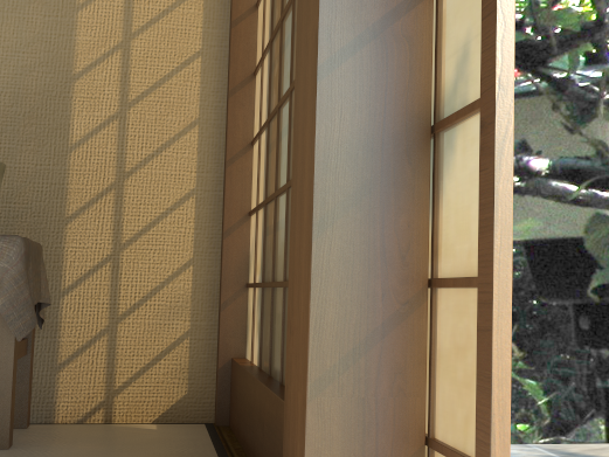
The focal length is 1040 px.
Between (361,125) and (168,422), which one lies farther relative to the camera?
(168,422)

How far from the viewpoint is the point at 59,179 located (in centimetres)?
365

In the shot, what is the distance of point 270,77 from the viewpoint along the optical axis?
317 centimetres

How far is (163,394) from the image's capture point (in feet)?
12.0

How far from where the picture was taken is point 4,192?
3.62 meters

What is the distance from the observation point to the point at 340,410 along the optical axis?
5.28ft

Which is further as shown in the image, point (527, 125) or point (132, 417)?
point (527, 125)

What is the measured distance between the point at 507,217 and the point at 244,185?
2.37 m

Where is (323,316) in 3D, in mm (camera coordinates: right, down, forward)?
(30, 136, 1615)

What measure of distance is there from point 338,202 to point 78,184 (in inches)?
86.3

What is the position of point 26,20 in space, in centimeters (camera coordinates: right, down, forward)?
(-97, -73, 366)

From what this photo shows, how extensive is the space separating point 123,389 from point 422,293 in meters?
2.20

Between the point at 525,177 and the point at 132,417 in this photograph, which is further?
the point at 525,177

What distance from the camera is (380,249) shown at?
5.36 feet

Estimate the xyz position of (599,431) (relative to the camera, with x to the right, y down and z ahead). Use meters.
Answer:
(2.19, 1.52, 7.65)

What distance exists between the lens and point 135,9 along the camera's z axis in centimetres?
372

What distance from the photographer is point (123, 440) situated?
316 centimetres

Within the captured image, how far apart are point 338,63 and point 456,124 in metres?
0.22

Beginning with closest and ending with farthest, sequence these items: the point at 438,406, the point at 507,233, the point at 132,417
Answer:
the point at 507,233
the point at 438,406
the point at 132,417

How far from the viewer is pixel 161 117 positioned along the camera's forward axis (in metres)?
3.71

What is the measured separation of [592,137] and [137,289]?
200 inches

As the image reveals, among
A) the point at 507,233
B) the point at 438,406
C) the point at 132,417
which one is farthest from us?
the point at 132,417

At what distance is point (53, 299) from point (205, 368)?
0.57 metres
